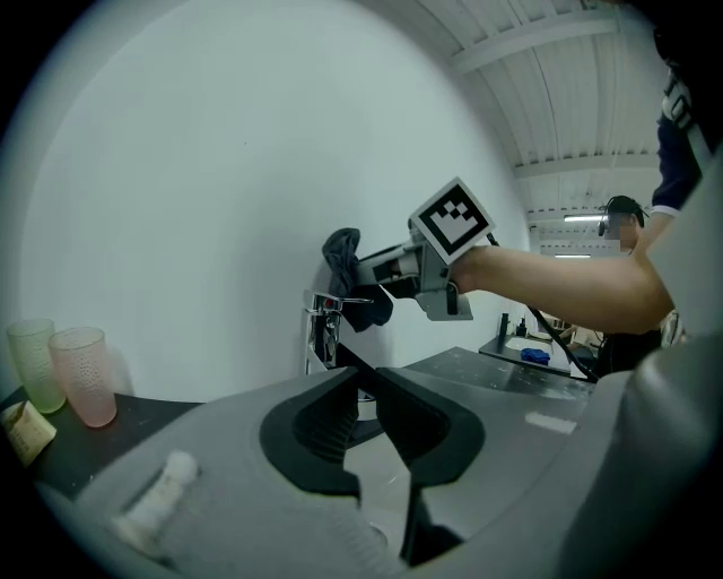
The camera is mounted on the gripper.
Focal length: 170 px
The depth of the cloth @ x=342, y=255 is 10 inches.
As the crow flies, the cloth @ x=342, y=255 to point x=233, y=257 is 6 inches.
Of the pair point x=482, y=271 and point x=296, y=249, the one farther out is point x=296, y=249.
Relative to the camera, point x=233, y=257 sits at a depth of 8 inches.
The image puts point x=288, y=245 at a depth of 9 inches.
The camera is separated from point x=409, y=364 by 16 inches.
